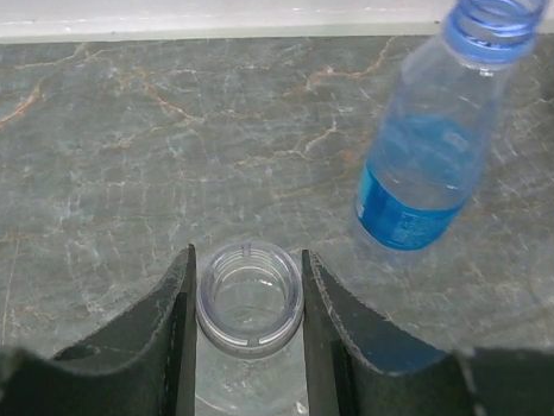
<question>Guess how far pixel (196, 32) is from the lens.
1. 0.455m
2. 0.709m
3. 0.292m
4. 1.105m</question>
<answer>1. 0.455m</answer>
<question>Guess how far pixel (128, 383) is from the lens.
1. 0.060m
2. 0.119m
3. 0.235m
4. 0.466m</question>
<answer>1. 0.060m</answer>
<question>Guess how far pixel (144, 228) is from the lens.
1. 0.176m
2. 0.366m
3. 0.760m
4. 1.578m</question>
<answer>2. 0.366m</answer>
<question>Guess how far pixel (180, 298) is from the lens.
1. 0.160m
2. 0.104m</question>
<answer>2. 0.104m</answer>
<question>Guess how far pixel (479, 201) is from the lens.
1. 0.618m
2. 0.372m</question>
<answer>2. 0.372m</answer>
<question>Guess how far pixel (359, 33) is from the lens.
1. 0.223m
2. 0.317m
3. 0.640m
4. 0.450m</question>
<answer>4. 0.450m</answer>
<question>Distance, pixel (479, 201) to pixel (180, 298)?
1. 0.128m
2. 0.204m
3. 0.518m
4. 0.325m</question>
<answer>4. 0.325m</answer>
